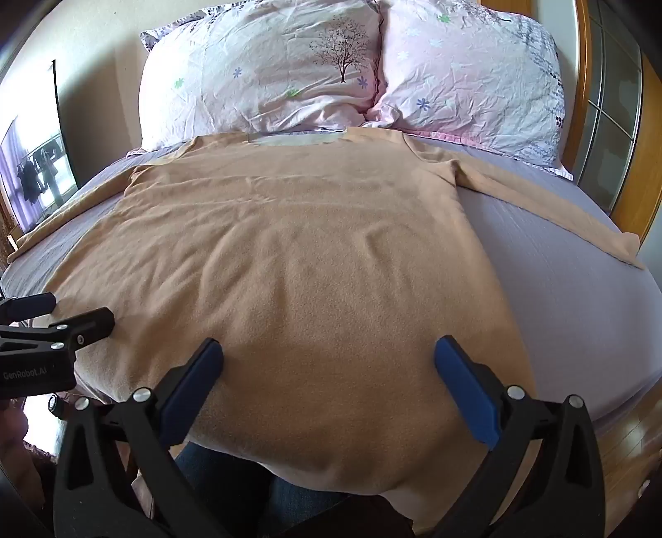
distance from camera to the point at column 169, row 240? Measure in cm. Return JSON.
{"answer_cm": 16.7}
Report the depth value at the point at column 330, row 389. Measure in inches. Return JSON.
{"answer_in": 3.7}
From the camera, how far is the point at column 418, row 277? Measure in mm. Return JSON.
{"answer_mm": 139}
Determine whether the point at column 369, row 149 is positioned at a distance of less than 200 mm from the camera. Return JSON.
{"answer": false}
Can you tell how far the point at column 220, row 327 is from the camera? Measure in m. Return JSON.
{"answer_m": 0.116}
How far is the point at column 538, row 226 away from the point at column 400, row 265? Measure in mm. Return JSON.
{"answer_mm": 185}
